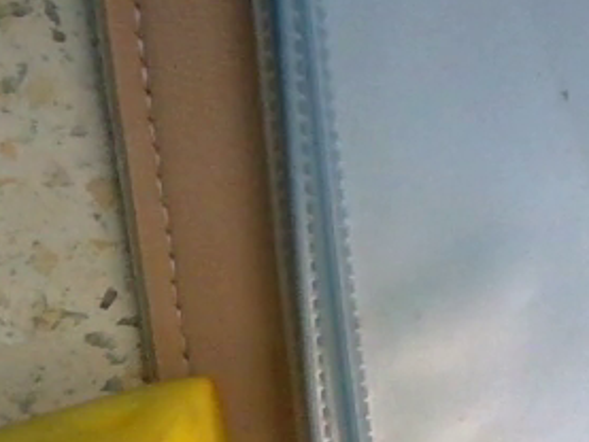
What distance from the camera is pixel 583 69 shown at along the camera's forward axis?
0.10 meters

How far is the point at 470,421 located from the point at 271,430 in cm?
2.5

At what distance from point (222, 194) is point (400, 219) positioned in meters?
0.02

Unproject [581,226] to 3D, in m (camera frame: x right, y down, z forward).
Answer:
(0.037, 0.001, 0.105)

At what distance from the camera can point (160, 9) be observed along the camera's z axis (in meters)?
0.09

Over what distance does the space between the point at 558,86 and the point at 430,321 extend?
33 mm

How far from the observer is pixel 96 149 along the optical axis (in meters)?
0.09

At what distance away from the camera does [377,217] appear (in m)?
0.09

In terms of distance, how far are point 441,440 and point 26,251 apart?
5.3cm

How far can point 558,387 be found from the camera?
109mm

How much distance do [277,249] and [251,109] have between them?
0.63 inches

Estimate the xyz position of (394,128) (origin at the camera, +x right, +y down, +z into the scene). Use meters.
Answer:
(0.011, -0.010, 0.090)

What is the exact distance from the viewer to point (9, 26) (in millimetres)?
83

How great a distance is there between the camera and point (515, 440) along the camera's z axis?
0.355ft

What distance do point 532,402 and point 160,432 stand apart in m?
0.05

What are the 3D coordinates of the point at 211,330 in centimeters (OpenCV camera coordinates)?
(-0.9, 1.2, 9.6)

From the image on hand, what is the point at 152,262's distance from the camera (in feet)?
0.31

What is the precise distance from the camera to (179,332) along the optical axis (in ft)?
0.31
